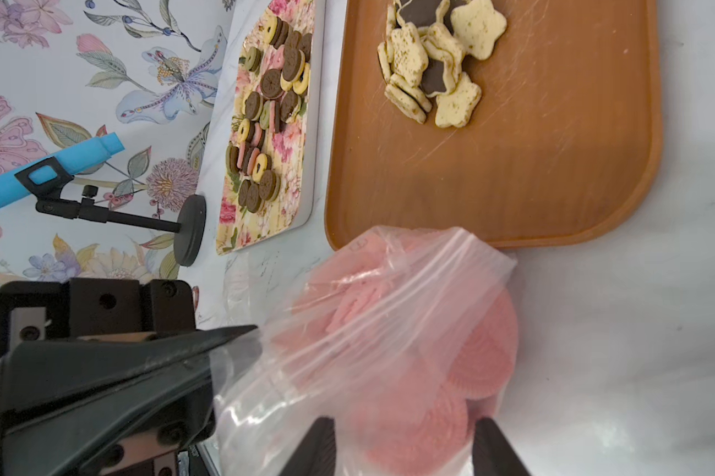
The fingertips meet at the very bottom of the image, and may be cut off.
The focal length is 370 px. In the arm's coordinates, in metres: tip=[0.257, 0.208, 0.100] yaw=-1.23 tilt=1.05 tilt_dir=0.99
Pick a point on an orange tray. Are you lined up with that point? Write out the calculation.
Orange tray: at (542, 175)
Going straight down, the gripper lands at: (558, 412)
Error right in the image ≈ 0.007 m, after correcting for the viewing angle (in raw pixels, the point is left of the landing spot)
Error up in the image ≈ 0.096 m
Image right, in the arm's axes = (cos(yaw), sin(yaw)) = (cos(-1.23), sin(-1.23)) = (0.334, -0.942)
Image up, in the arm's axes = (-sin(yaw), cos(yaw)) = (0.942, 0.334)
Move = error right × image right + error up × image up = 0.007 × (0.334, -0.942) + 0.096 × (0.942, 0.334) = (0.093, 0.025) m
Goal = tip + move = (0.257, 0.208) + (0.093, 0.025) = (0.350, 0.233) m
Distance to move = √(0.093² + 0.025²) = 0.096 m
Lined up (within 0.02 m)? 0.096 ≥ 0.02, so no
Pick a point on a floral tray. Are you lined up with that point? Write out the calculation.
Floral tray: at (245, 228)
Going straight down, the gripper lands at: (558, 412)
Error right in the image ≈ -0.357 m
Error up in the image ≈ 0.155 m
Image right, in the arm's axes = (cos(yaw), sin(yaw)) = (cos(-1.23), sin(-1.23)) = (0.334, -0.942)
Image up, in the arm's axes = (-sin(yaw), cos(yaw)) = (0.942, 0.334)
Move = error right × image right + error up × image up = -0.357 × (0.334, -0.942) + 0.155 × (0.942, 0.334) = (0.027, 0.388) m
Goal = tip + move = (0.257, 0.208) + (0.027, 0.388) = (0.284, 0.596) m
Distance to move = √(0.027² + 0.388²) = 0.389 m
Lined up (within 0.02 m)? 0.389 ≥ 0.02, so no
